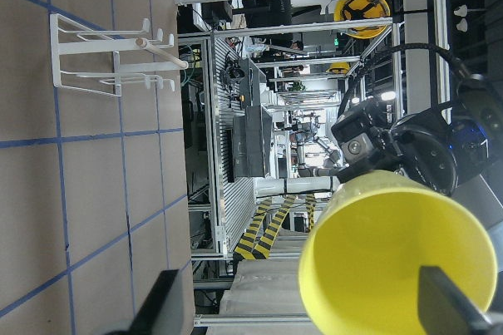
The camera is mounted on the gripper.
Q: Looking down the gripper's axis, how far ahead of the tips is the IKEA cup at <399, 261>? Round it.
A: 5 cm
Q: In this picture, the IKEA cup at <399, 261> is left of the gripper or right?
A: Right
